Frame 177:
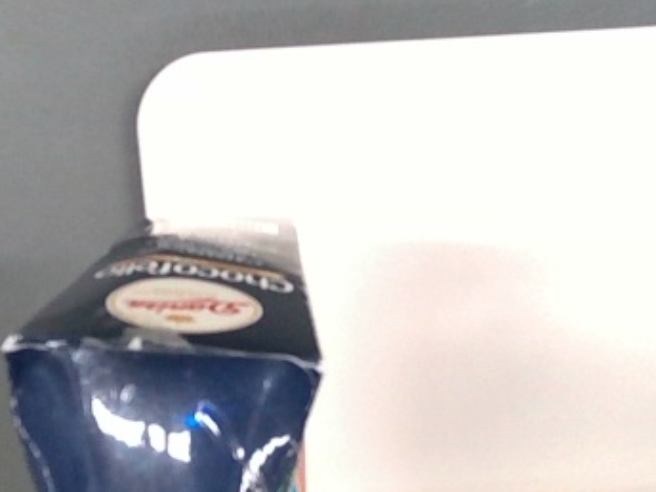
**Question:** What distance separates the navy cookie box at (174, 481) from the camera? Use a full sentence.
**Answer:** Seen from the camera, the navy cookie box at (174, 481) lies at a depth of 0.086 m.

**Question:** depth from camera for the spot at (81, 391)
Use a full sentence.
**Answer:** In camera coordinates, the spot at (81, 391) has a depth of 0.084 m.

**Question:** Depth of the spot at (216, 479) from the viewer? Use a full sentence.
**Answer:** The image puts the spot at (216, 479) at a depth of 0.087 m.

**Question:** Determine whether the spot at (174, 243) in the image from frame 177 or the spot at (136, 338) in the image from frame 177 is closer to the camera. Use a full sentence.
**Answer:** Of the spot at (174, 243) in the image from frame 177 and the spot at (136, 338) in the image from frame 177, the shallower in depth is the spot at (136, 338) in the image from frame 177.

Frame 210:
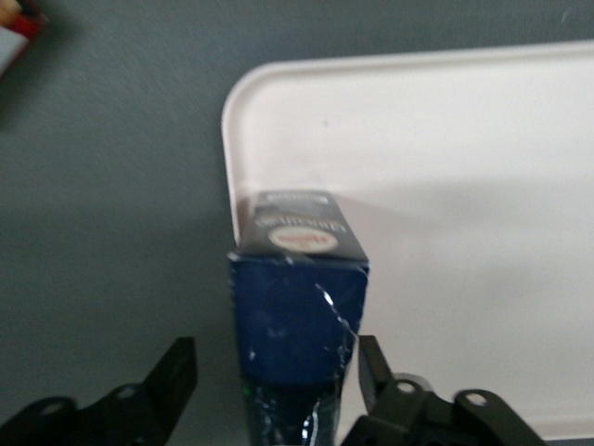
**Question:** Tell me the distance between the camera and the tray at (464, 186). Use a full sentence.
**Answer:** The distance from the camera to the tray at (464, 186) comes out to 0.204 m.

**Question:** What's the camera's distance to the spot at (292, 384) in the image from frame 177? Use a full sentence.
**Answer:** The spot at (292, 384) in the image from frame 177 lies at roughly 0.091 m from the camera.

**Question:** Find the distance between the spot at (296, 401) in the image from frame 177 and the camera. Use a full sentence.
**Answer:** Seen from the camera, the spot at (296, 401) in the image from frame 177 lies at a depth of 0.091 m.

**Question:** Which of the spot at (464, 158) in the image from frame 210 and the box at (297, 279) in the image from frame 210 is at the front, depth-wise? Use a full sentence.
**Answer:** In the comparison between the spot at (464, 158) in the image from frame 210 and the box at (297, 279) in the image from frame 210, the closer to the camera is the box at (297, 279) in the image from frame 210.

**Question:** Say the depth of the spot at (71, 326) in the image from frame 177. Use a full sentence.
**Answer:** The distance between the lens and the spot at (71, 326) in the image from frame 177 is 0.090 m.

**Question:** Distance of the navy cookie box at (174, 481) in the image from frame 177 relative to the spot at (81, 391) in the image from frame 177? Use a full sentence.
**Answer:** A straight line from the spot at (81, 391) in the image from frame 177 to the navy cookie box at (174, 481) in the image from frame 177 would be 0.016 m long.

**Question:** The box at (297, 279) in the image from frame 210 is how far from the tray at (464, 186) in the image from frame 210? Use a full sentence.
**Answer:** The segment joining the tray at (464, 186) in the image from frame 210 and the box at (297, 279) in the image from frame 210 has a length of 0.135 m.

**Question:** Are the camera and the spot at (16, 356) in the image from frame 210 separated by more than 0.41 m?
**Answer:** No.

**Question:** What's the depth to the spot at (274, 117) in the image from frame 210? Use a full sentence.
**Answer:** Relative to the camera, the spot at (274, 117) in the image from frame 210 sits at a depth of 0.194 m.

